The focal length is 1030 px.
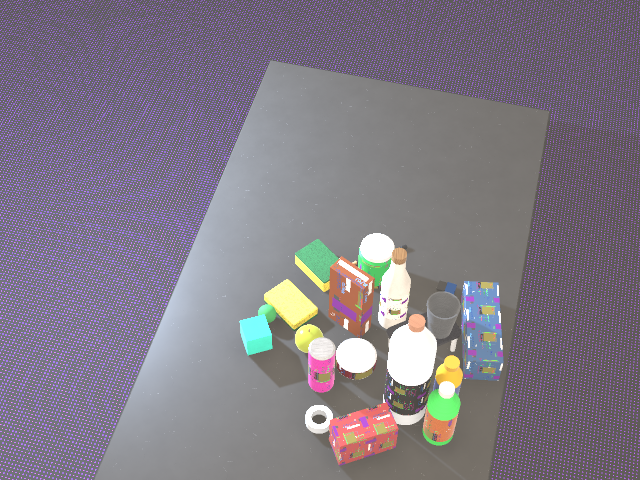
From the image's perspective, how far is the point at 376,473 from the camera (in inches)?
79.14

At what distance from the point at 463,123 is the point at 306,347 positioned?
0.79 meters

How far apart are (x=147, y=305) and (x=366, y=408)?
3.832 feet

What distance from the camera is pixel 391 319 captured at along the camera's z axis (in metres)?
2.18

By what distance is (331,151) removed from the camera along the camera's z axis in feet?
8.32

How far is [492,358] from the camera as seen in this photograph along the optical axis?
6.854 feet

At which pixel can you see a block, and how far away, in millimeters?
(256, 334), 2141 millimeters

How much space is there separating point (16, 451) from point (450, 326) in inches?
50.68

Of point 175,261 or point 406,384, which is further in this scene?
point 175,261

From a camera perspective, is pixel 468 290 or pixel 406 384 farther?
pixel 468 290

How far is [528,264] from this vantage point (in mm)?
3110

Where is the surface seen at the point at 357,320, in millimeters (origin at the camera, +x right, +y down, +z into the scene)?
(78, 168, 2157)

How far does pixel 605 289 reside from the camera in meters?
3.06

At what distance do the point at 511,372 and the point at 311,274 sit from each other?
865 mm

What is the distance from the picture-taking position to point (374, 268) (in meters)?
2.22

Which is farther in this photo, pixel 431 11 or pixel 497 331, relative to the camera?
pixel 431 11

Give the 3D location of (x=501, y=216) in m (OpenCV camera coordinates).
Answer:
(0.424, -0.055, 2.415)

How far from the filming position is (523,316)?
9.820ft
